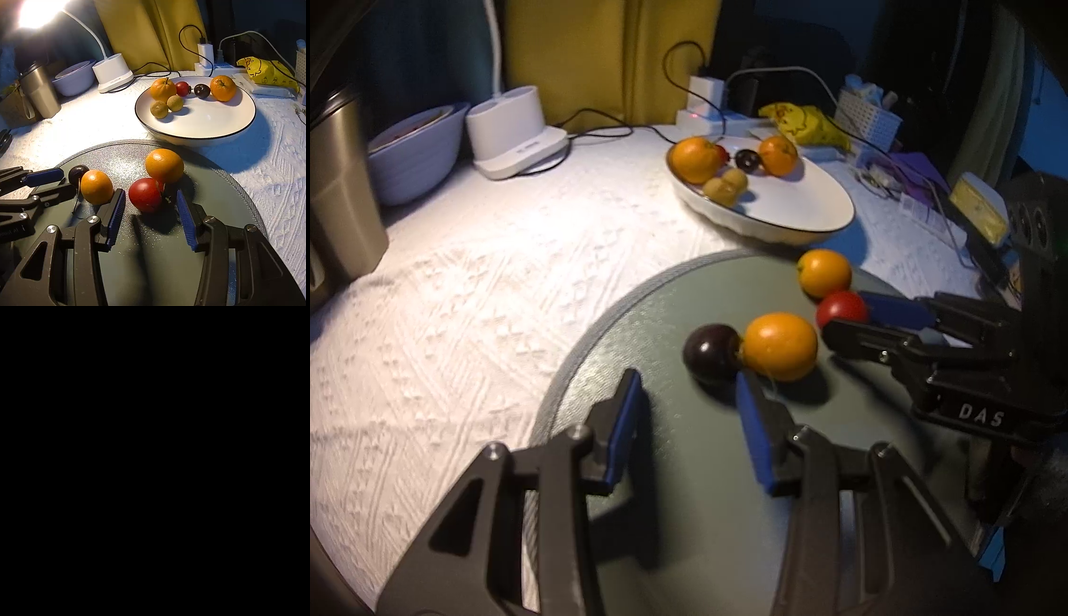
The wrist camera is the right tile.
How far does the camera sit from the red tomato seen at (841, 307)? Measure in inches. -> 5.8
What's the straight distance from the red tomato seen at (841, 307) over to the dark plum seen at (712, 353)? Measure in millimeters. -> 82
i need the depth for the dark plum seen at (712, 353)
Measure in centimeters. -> 12.1
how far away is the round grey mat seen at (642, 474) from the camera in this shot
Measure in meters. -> 0.107
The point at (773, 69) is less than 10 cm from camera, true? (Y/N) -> N
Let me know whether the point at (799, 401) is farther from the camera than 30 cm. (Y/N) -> N
